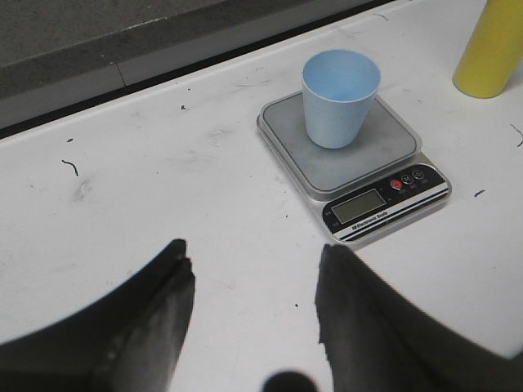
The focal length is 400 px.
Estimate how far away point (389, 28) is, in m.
0.624
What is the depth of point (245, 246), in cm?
41.6
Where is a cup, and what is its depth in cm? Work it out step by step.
Position in the image: (340, 81)
Endpoints: (341, 49), (341, 147)
Size in pixels = 147 - 49 = 98 px
Real size ≈ 10.0 cm
Distance = focal length * real size / size in pixels = 400 * 10.0 / 98 = 40.8 cm
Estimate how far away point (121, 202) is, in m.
0.453
